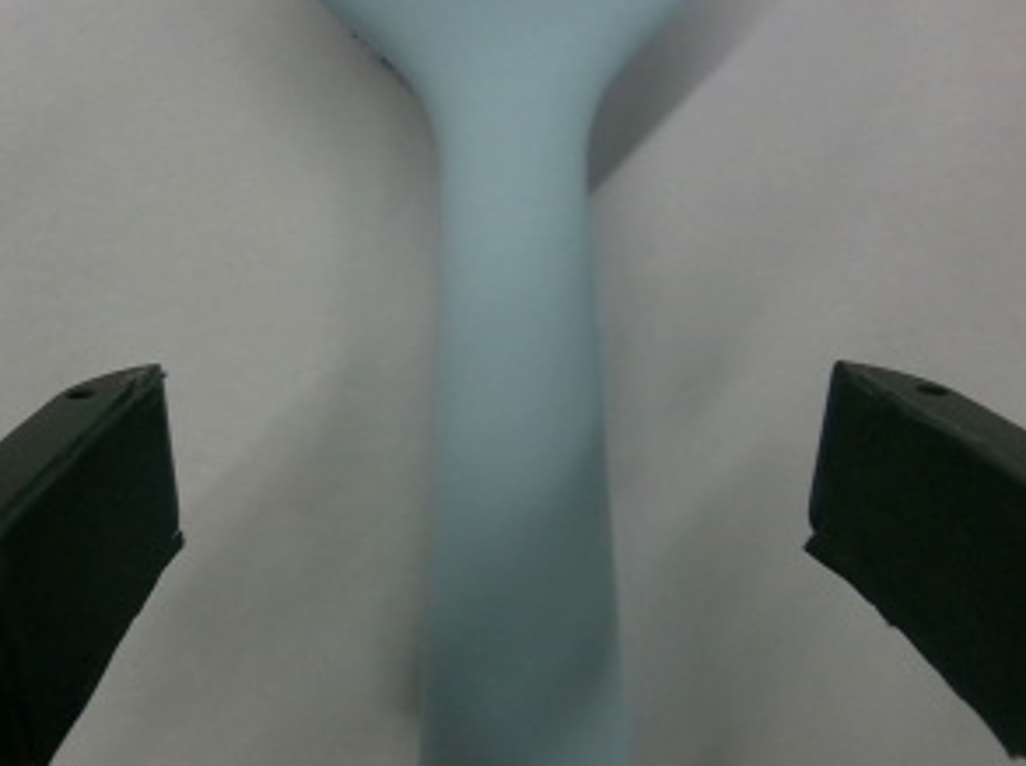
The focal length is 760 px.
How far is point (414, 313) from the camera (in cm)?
13.9
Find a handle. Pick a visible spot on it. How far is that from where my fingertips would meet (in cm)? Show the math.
Where the fingertips would meet: pixel (499, 397), depth: about 11.4 cm
Handle: pixel (523, 704), depth: about 9.0 cm
Ahead = object depth - fingertip depth = 9.0 - 11.4 = -2.4 cm
Right of the fingertips: about 0.1 cm
Down from the fingertips: about 3.5 cm
Straight-line distance = sqrt(ahead^2 + right^2 + down^2) = sqrt((-2.4)^2 + 0.1^2 + 3.5^2) = 4.2 cm
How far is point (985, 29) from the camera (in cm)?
13.8
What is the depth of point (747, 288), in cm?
13.6
